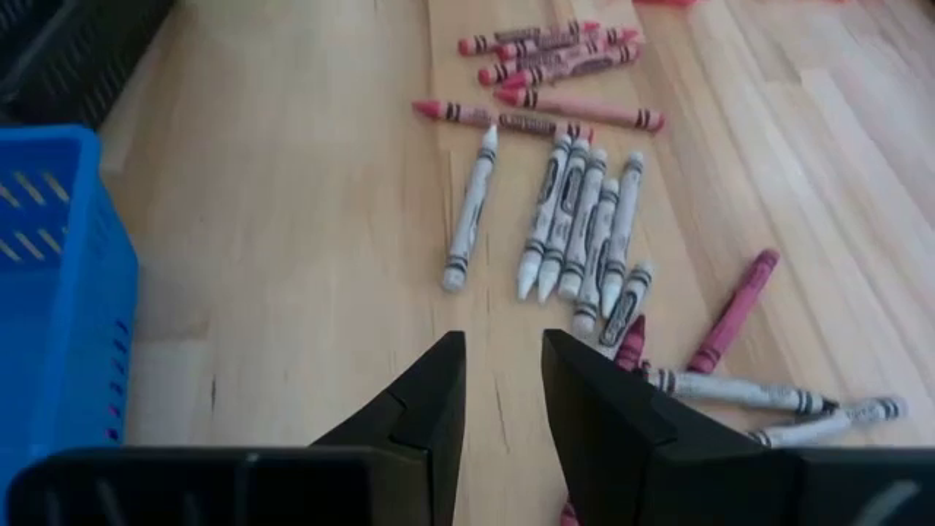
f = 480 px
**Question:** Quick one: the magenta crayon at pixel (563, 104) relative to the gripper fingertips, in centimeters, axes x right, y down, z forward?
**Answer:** (4.2, -10.4, 14.2)

